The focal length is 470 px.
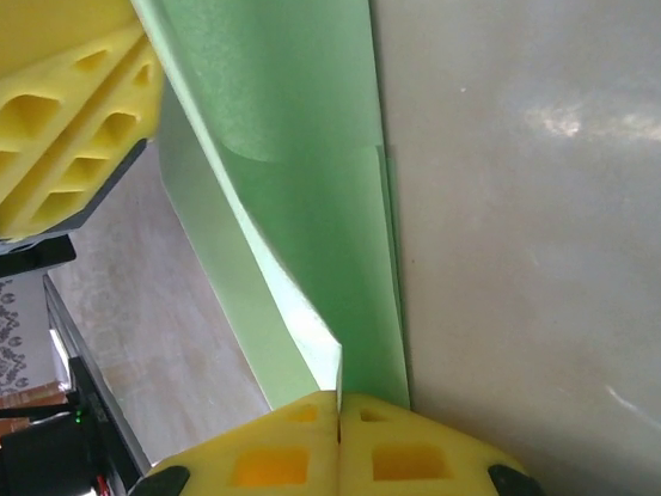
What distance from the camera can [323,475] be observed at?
0.205 ft

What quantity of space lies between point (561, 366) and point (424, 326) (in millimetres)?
23

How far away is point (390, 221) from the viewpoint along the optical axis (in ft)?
0.263

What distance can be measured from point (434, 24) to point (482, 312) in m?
0.043

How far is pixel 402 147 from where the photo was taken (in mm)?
78

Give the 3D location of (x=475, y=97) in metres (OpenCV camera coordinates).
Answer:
(0.020, -0.021, 0.065)

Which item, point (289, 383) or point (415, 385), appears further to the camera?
point (289, 383)

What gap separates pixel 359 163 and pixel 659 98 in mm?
42

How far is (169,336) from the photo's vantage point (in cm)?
20.1

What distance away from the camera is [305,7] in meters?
0.071

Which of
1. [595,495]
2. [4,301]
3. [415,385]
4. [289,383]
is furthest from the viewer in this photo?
[4,301]

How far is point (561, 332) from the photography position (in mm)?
61

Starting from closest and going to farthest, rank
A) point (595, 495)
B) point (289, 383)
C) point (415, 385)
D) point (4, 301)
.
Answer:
point (595, 495) → point (415, 385) → point (289, 383) → point (4, 301)

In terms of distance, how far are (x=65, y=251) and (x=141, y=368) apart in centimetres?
12.6

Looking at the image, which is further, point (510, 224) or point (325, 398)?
point (325, 398)

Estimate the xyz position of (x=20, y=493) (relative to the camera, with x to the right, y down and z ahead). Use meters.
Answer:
(-0.210, 0.166, 0.321)

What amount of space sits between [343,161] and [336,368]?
0.039m

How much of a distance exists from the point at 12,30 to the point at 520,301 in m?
0.084

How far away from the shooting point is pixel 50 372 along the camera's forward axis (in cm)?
63.7

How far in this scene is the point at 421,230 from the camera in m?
0.077

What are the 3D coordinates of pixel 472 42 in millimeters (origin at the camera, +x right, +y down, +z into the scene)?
(20, -28, 64)

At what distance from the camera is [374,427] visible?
0.075 m

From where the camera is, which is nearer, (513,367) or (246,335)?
(513,367)
